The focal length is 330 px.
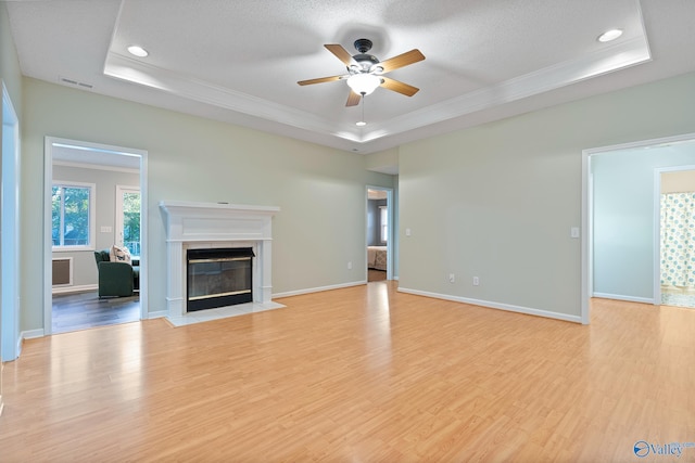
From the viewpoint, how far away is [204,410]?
7.02 feet

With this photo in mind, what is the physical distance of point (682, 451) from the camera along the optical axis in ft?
5.72

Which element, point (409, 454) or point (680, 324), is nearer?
point (409, 454)

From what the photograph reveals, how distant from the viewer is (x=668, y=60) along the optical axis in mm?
3174

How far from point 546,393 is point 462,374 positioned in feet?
1.92

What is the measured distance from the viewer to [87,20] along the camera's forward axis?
261 cm

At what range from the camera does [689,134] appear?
3.39 m

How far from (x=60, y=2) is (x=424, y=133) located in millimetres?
4638

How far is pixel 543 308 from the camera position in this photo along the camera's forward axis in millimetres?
4391

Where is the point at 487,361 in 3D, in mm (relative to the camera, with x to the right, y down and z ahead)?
(1242, 1160, 2912)

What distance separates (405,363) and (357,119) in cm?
401

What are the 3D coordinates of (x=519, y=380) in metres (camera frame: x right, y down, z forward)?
(1.34, 1.16, 2.55)

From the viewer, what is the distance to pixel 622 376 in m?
2.60

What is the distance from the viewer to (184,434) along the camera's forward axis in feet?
6.19

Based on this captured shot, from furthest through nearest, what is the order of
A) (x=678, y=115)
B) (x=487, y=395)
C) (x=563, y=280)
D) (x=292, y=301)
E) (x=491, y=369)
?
(x=292, y=301) > (x=563, y=280) > (x=678, y=115) > (x=491, y=369) > (x=487, y=395)

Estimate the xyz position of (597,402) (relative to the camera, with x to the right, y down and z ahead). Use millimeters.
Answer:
(1692, 1160, 2213)

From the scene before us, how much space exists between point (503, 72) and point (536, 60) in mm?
358

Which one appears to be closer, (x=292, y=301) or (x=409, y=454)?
(x=409, y=454)

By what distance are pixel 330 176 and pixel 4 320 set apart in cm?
485

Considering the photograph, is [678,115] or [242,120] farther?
[242,120]

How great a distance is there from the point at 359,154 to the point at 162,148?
3.86 meters

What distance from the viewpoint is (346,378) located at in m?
2.59

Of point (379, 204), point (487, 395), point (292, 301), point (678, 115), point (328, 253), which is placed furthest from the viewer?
point (379, 204)
